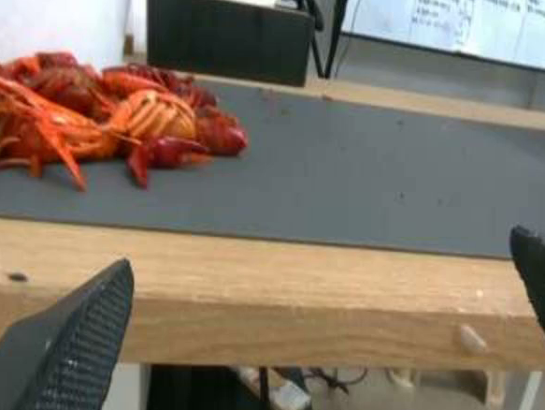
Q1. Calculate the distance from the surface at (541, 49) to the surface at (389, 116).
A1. 285.6 centimeters

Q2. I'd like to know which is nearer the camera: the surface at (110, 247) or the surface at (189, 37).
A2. The surface at (110, 247)

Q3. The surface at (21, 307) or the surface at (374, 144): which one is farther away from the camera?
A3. The surface at (374, 144)

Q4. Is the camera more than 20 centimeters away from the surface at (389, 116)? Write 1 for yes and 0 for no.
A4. 1

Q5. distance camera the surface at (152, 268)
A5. 17.5 centimeters

